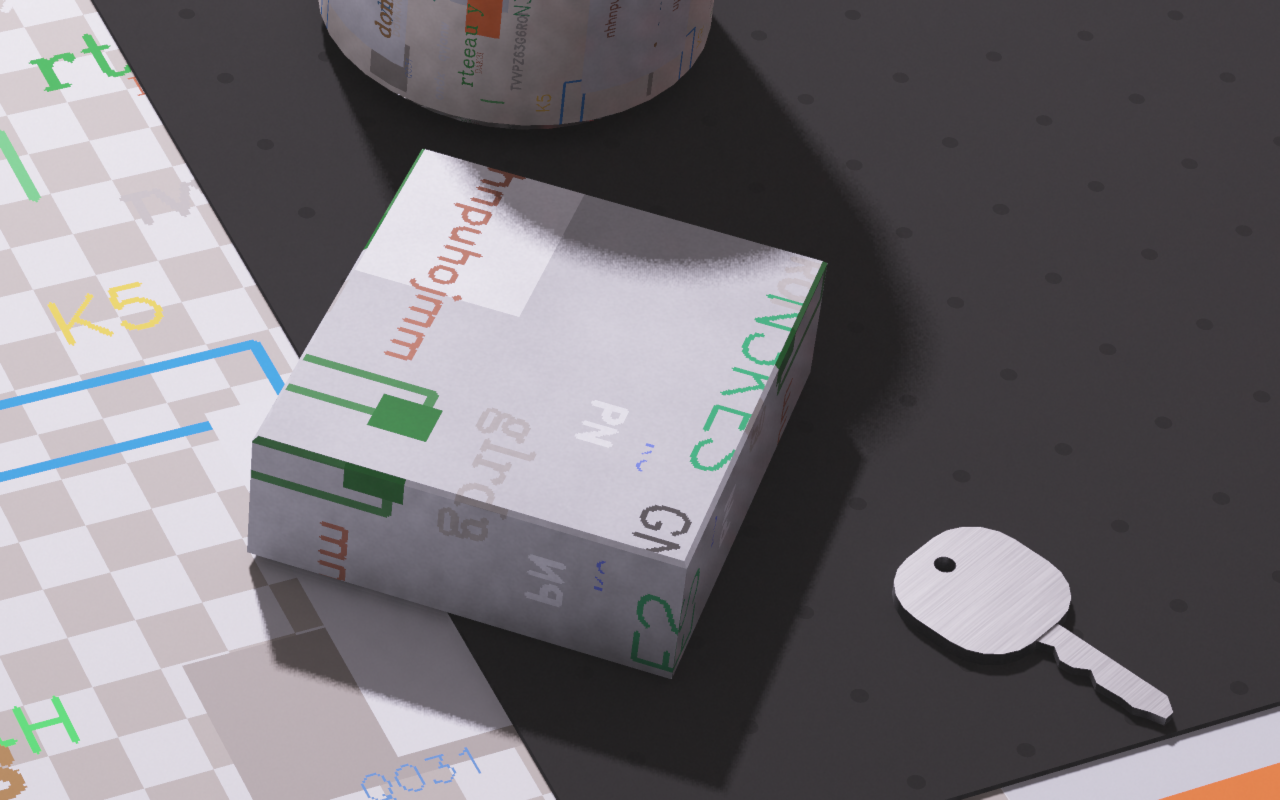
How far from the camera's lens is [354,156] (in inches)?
34.03

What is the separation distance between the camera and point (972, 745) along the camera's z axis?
30.18 inches

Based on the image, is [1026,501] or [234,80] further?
[234,80]

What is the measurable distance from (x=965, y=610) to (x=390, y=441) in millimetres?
104

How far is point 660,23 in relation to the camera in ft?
2.832

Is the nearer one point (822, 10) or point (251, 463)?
point (251, 463)

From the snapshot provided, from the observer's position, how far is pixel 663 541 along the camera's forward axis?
75.5 centimetres

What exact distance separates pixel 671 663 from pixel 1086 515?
8.9cm

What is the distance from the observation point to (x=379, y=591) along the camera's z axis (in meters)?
0.779

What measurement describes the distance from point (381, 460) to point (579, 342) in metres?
0.047

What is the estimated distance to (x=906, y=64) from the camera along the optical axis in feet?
2.954

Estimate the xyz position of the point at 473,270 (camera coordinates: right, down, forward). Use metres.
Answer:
(-0.029, -0.023, 0.801)

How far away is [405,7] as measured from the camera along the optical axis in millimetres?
855

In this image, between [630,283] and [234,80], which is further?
[234,80]

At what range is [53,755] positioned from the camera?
74.8cm

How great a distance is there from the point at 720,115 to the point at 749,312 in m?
0.093

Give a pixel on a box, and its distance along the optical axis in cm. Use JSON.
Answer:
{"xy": [537, 411], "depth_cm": 77.6}

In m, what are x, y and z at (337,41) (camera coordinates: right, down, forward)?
(-0.058, -0.069, 0.878)
